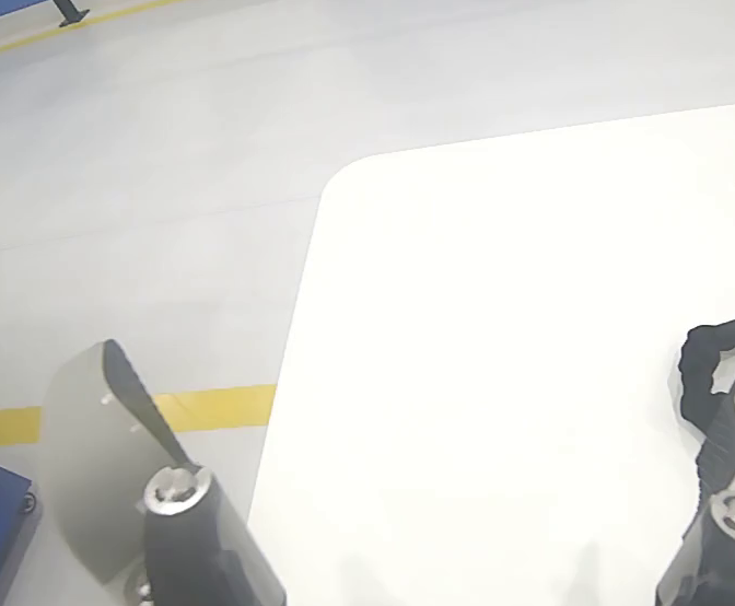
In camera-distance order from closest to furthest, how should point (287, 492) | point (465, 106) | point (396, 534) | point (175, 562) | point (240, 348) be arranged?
point (175, 562)
point (396, 534)
point (287, 492)
point (240, 348)
point (465, 106)

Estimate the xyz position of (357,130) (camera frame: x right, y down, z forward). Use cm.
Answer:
(-1.1, -56.1, 171.2)

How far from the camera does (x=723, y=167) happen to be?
0.387m

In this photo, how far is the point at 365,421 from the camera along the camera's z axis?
34.3 centimetres

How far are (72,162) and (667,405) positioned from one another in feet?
7.660

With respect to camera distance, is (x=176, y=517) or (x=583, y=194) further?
(x=583, y=194)

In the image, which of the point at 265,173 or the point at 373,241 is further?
the point at 265,173

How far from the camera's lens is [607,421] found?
28.4cm

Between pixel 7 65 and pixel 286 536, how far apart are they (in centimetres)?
331.7

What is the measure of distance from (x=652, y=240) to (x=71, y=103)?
2.660 m

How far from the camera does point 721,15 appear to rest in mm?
1441

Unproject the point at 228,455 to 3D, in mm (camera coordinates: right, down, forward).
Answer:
(-306, 359, 1181)

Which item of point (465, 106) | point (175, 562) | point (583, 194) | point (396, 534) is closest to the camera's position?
point (175, 562)

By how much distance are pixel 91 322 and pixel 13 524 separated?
58.0 centimetres

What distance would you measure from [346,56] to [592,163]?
5.791 ft

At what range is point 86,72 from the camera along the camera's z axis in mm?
2595

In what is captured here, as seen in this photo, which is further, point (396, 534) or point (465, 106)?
point (465, 106)

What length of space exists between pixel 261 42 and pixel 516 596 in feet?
7.902

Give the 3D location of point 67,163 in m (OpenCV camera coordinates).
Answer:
(-1.093, -0.507, 2.169)

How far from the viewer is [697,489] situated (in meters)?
0.243

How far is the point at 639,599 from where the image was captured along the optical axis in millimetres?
222

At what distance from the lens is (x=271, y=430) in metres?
0.366

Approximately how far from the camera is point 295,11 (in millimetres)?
2329
